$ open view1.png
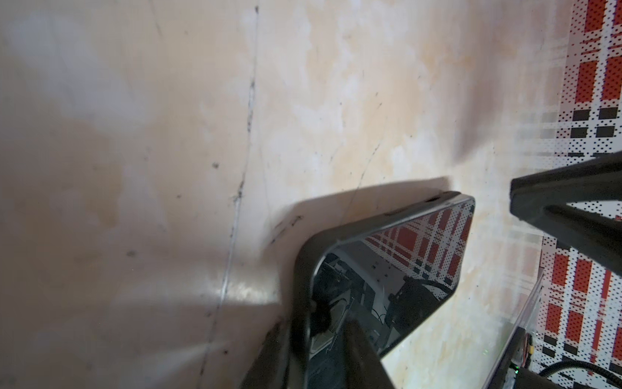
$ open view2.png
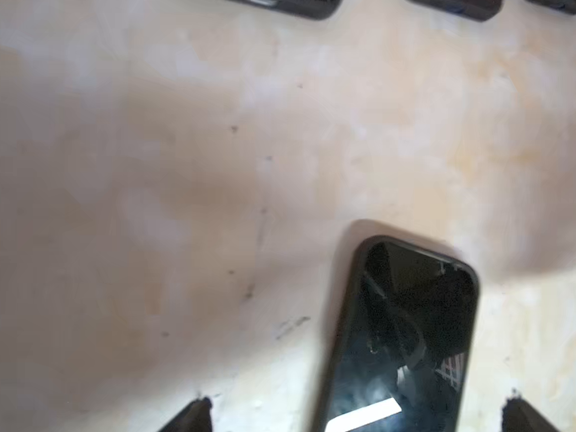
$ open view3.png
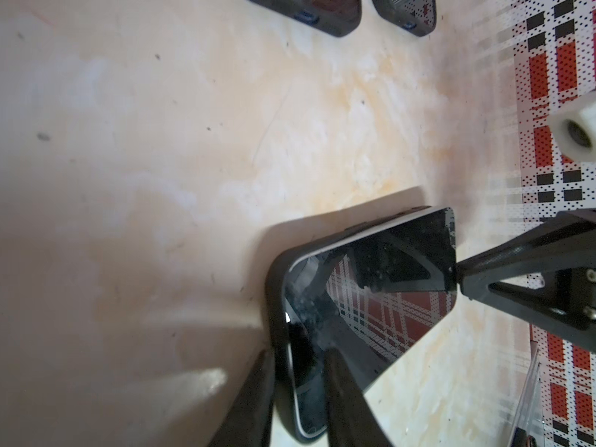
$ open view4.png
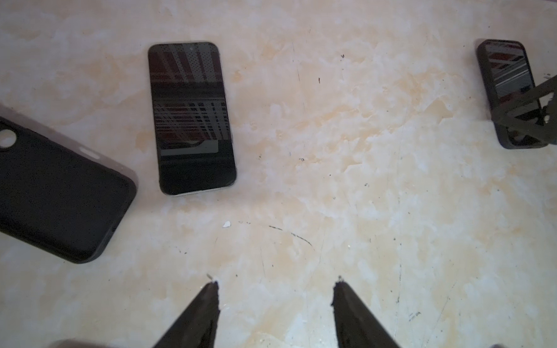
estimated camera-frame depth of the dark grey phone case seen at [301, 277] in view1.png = 0.09 m
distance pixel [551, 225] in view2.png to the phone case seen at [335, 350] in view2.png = 0.17 m
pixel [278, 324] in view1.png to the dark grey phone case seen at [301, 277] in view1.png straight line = 0.02 m
